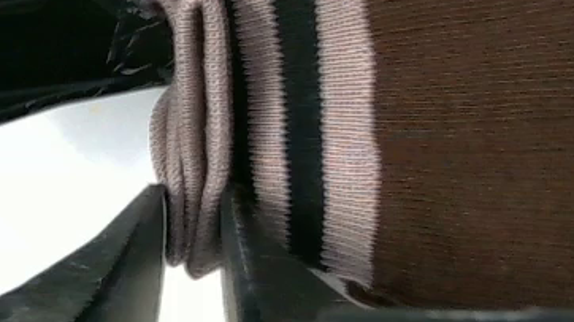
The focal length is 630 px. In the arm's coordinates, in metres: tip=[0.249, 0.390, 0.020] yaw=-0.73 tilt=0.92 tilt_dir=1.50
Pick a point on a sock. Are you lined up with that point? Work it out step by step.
Sock: pixel (447, 84)
Spot straight below the gripper: (193, 202)
Offset right in the image ≈ 0.059 m
Offset up in the image ≈ 0.034 m
Image right, in the arm's axes = (cos(yaw), sin(yaw)) = (cos(-0.73), sin(-0.73)) = (0.745, -0.667)
Image up, in the arm's axes = (-sin(yaw), cos(yaw)) = (0.667, 0.745)
Move = offset right × image right + offset up × image up = 0.059 × (0.745, -0.667) + 0.034 × (0.667, 0.745) = (0.067, -0.014) m
Target = tip + move = (0.249, 0.390) + (0.067, -0.014) = (0.316, 0.376) m
Length of the move = √(0.067² + (-0.014)²) = 0.068 m
Lined up (within 0.02 m)? 0.068 ≥ 0.02, so no
